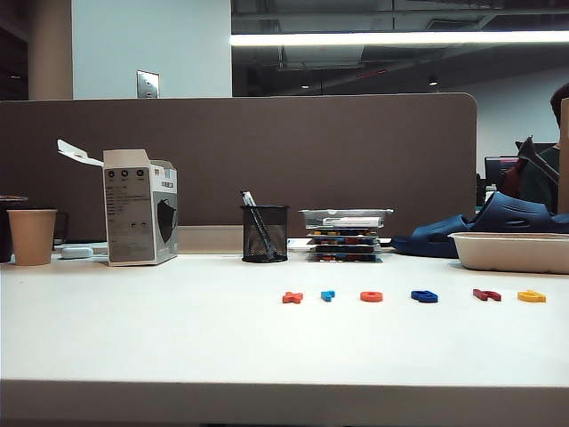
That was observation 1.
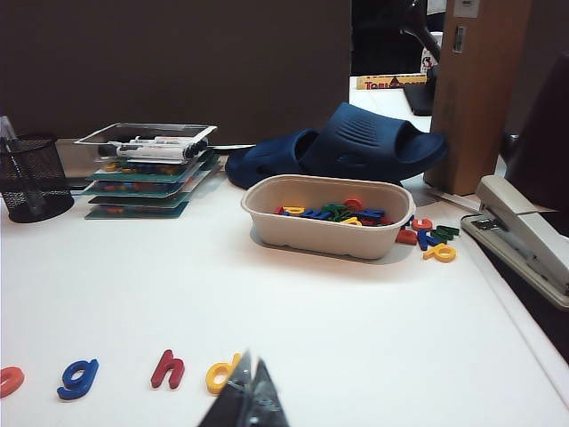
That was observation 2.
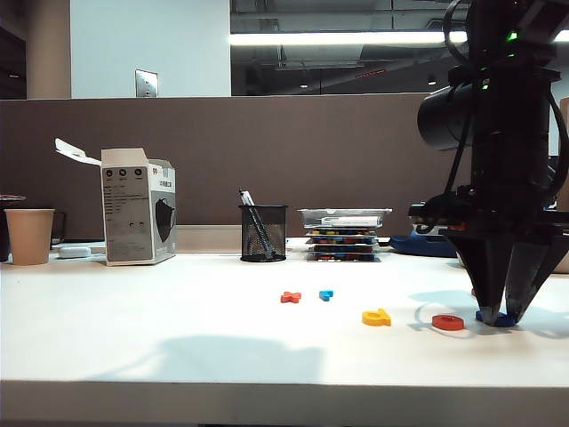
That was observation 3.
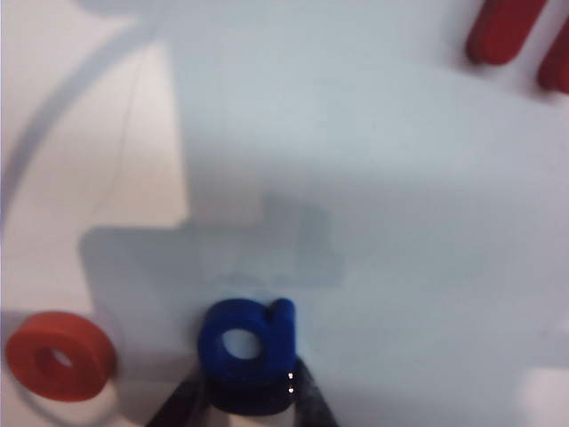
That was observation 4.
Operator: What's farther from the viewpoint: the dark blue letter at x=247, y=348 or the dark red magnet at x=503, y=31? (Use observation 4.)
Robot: dark blue letter
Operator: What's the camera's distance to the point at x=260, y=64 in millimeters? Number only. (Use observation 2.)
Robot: 656
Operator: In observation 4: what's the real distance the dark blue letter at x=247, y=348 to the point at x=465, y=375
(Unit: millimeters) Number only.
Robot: 51
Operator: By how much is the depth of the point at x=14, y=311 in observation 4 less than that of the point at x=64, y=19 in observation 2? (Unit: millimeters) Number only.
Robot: 536
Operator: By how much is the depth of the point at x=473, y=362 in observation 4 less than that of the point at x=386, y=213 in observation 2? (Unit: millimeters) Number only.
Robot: 390
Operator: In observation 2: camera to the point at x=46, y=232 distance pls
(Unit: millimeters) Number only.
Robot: 520
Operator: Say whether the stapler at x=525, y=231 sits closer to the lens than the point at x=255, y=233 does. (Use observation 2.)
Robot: yes
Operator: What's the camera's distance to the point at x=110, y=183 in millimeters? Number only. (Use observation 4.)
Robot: 74
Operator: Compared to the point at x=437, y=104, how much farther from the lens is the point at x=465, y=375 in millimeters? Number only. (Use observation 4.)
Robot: 28
